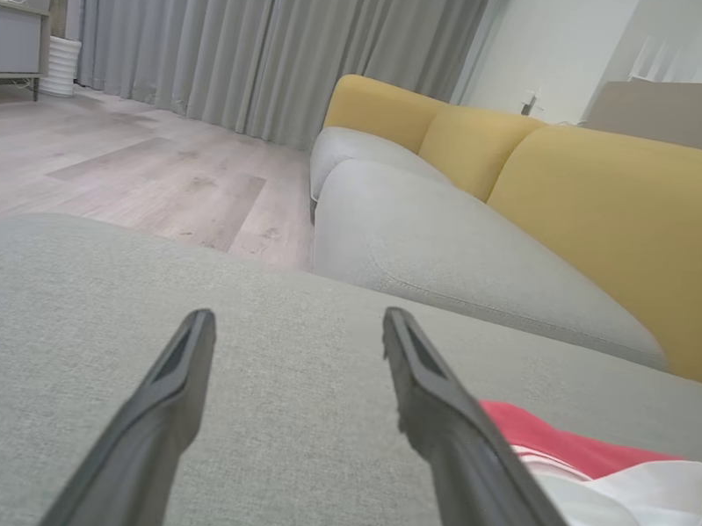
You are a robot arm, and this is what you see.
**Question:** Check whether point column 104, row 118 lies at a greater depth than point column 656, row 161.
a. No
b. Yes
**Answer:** b

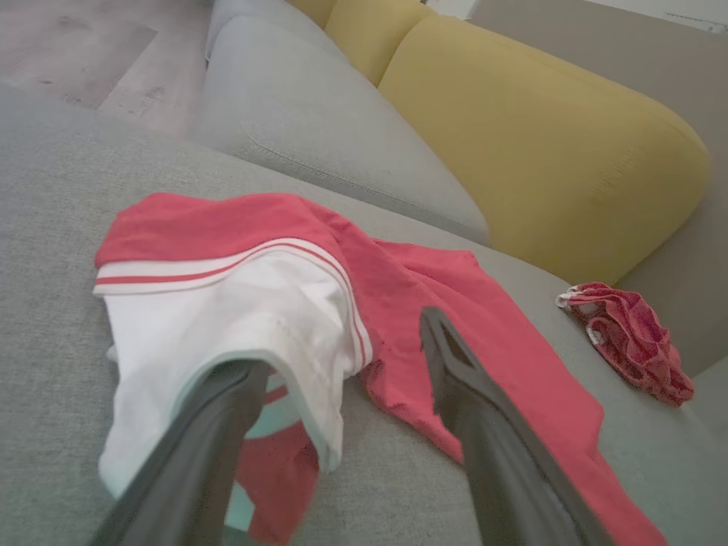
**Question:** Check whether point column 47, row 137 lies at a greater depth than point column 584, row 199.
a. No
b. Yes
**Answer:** a

